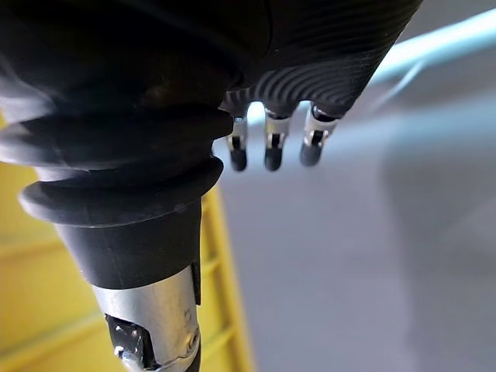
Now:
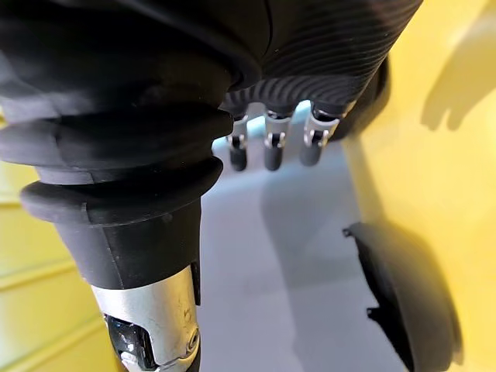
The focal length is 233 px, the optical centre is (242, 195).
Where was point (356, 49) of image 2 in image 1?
on the gripper
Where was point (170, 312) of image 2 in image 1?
on the gripper
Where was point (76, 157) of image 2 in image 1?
on the gripper
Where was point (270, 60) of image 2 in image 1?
on the gripper
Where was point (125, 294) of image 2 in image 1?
on the gripper
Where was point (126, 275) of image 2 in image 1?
on the gripper
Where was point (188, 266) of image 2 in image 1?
on the gripper
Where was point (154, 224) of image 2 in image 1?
on the gripper
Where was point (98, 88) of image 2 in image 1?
on the gripper
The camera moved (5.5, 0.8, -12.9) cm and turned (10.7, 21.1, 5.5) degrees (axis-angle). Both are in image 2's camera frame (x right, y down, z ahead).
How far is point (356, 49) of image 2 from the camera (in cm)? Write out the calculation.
Match in image 1: it moves with the camera, so can't triangulate
Depth by eye ≈ 7.7 cm
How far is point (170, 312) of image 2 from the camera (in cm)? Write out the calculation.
Match in image 1: it moves with the camera, so can't triangulate
Depth by eye ≈ 8.8 cm
